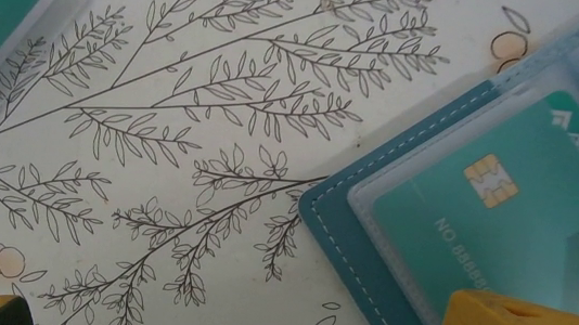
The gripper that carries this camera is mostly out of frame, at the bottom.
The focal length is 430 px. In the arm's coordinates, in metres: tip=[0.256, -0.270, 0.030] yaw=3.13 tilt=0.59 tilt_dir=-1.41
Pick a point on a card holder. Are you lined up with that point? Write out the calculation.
Card holder: pixel (342, 225)
Spot straight below the gripper: (246, 295)
Gap right in the image ≈ 0.026 m
Gap up in the image ≈ 0.019 m
Image right, in the arm's axes = (cos(yaw), sin(yaw)) = (cos(3.13), sin(3.13)) = (-1.000, 0.012)
Image up, in the arm's axes = (-sin(yaw), cos(yaw)) = (-0.012, -1.000)
Move = gap right × image right + gap up × image up = 0.026 × (-1.000, 0.012) + 0.019 × (-0.012, -1.000) = (-0.026, -0.019) m
New position = tip + move = (0.256, -0.270) + (-0.026, -0.019) = (0.230, -0.289) m
Length of the move = √((-0.026)² + (-0.019)²) = 0.032 m
Lined up (within 0.02 m)? 0.032 ≥ 0.02, so no
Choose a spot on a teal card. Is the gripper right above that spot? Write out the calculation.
Teal card: pixel (486, 220)
Spot straight below the gripper: (246, 295)
Gap right in the image ≈ 0.060 m
Gap up in the image ≈ 0.020 m
Image right, in the arm's axes = (cos(yaw), sin(yaw)) = (cos(3.13), sin(3.13)) = (-1.000, 0.012)
Image up, in the arm's axes = (-sin(yaw), cos(yaw)) = (-0.012, -1.000)
Move = gap right × image right + gap up × image up = 0.060 × (-1.000, 0.012) + 0.020 × (-0.012, -1.000) = (-0.060, -0.019) m
New position = tip + move = (0.256, -0.270) + (-0.060, -0.019) = (0.196, -0.289) m
Length of the move = √((-0.060)² + (-0.019)²) = 0.063 m
Lined up (within 0.02 m)? 0.063 ≥ 0.02, so no
